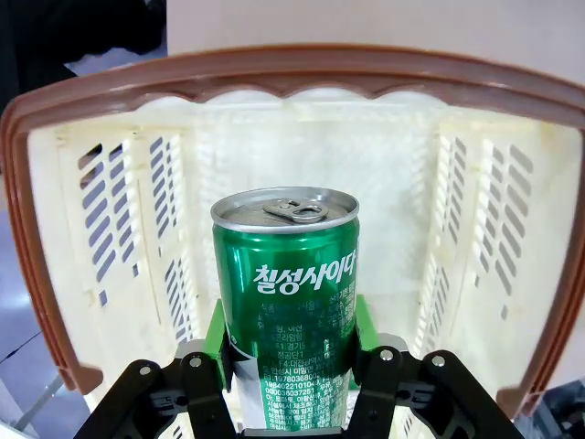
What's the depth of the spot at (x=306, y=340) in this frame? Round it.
About 11 centimetres.
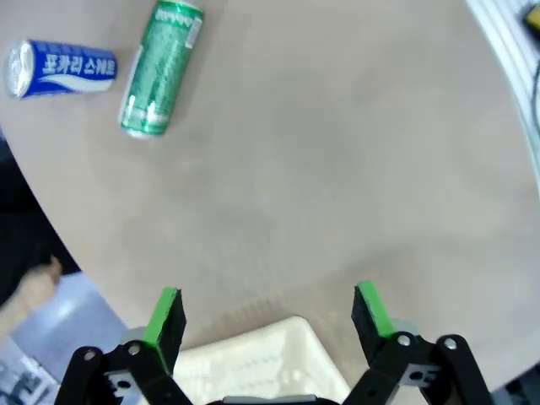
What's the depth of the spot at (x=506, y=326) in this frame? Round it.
About 33 centimetres.
